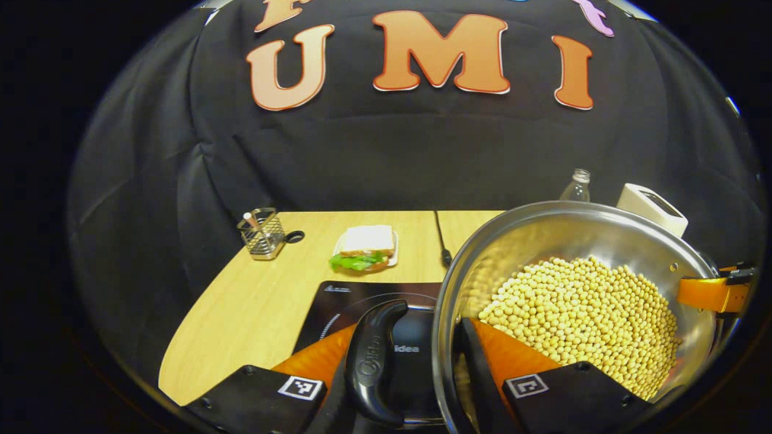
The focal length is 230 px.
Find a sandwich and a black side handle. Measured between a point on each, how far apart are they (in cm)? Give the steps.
Sandwich: pixel (367, 241), depth ≈ 45.5 cm
Black side handle: pixel (370, 354), depth ≈ 8.7 cm
Gap in the image plane ≈ 7.1 cm
Depth gap = 45.5 − 8.7 = 36.8 cm
Distance = √(gap in the image plane² + depth gap²) = √(7.1² + 36.8²) = 37.5 cm
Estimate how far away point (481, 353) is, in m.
0.089
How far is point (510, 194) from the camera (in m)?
0.632
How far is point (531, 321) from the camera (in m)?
0.150
